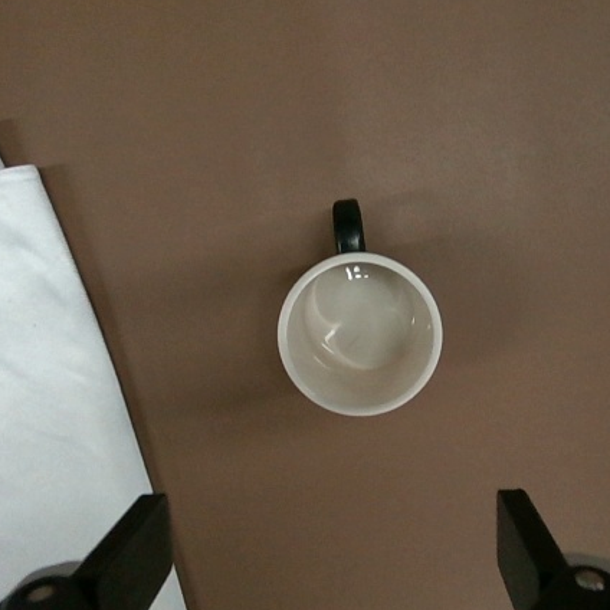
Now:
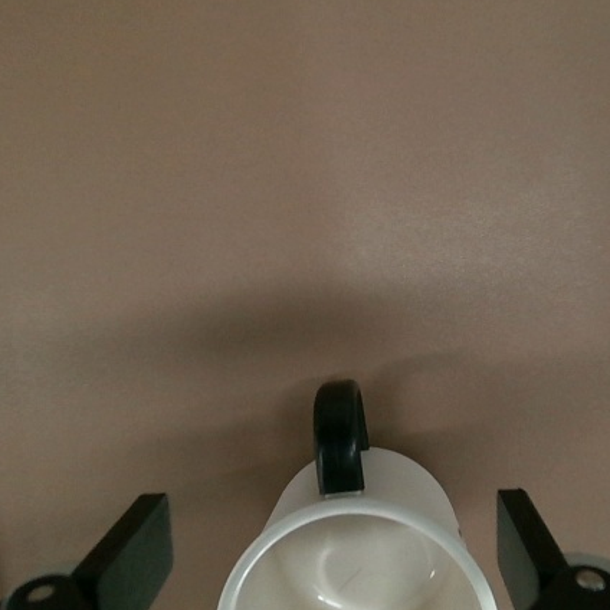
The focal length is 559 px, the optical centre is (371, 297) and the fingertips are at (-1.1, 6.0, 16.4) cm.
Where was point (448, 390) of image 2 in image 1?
[420, 217]
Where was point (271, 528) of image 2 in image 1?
[309, 270]
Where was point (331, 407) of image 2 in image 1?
[343, 209]
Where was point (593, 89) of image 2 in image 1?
[523, 4]
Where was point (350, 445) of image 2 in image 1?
[355, 236]
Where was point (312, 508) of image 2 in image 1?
[334, 259]
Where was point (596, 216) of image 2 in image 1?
[523, 97]
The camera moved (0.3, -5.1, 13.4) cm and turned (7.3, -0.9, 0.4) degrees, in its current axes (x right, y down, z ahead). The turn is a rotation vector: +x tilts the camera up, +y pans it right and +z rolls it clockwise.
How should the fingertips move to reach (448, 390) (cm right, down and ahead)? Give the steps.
In image 1: (420, 217)
Lens distortion: small
Without the rotation = (420, 217) rotated by (-7.3, 0.9, -0.4) degrees = (428, 288)
Parallax in y = 288 - 390 = -102 px
Pixels from centre = 288 - 297 = -9 px
Depth = (focal length * move down - pixels from centre * move ahead) / parallax = (559 * (-5.1) - (-9) * 13.4) / (-102) = (-2850.9 - (-120.6)) / (-102) = -2730.3 / (-102) = 26.8 cm
Right of the camera = (x - centre x) * depth / focal length = (448 - 371) * 26.8 / 559 = 3.7 cm
Down from the camera = (y - centre y) * depth / focal length = (390 - 297) * 26.8 / 559 = 4.5 cm
Offset = (right, down, depth) - fingertips = (3.7, 4.5, 26.8) - (-1.1, 6.0, 16.4) = (4.8, -1.5, 10.4) cm
Would closing now pinch that exact spot? no
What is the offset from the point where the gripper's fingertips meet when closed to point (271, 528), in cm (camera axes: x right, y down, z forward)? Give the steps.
In image 1: (309, 270)
Lens distortion: small
Without the rotation = (309, 270) rotated by (-7.3, 0.9, -0.4) degrees = (318, 342)
Parallax in y = 342 - 528 = -186 px
Pixels from centre = 342 - 297 = 45 px
Depth = (focal length * move down - pixels from centre * move ahead) / parallax = (559 * (-5.1) - 45 * 13.4) / (-186) = (-2850.9 - 603) / (-186) = -3453.9 / (-186) = 18.6 cm
Right of the camera = (x - centre x) * depth / focal length = (271 - 371) * 18.6 / 559 = -3.3 cm
Down from the camera = (y - centre y) * depth / focal length = (528 - 297) * 18.6 / 559 = 7.7 cm
Offset = (right, down, depth) - fingertips = (-3.3, 7.7, 18.6) - (-1.1, 6.0, 16.4) = (-2.2, 1.7, 2.2) cm
Would closing now pinch that exact spot? no
